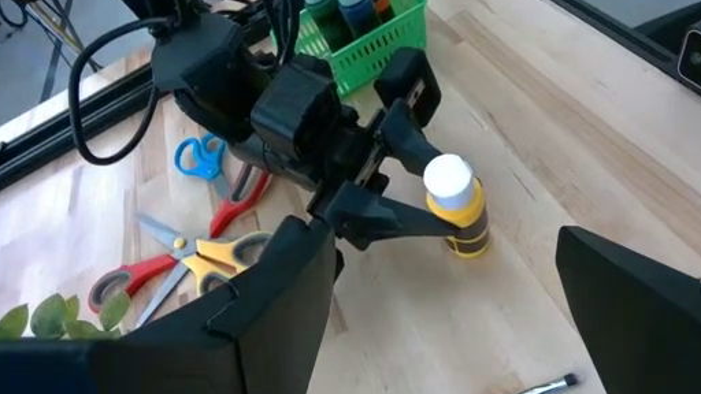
how far do I still have to push forward to be even with the white cap at x=448, y=177
Tell me briefly.
132 millimetres ahead.
Tool frame: the basket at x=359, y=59's up/down offset from the tool axis? Tell me briefly.
Nudge it 4 millimetres up.
Estimate how much forward motion is left before the fingertips draw level with the basket. Tell me briefly.
356 millimetres from the fingertips.
The basket, left or right of the fingertips, and how much? Tell me briefly.
I'd say 60 millimetres left.
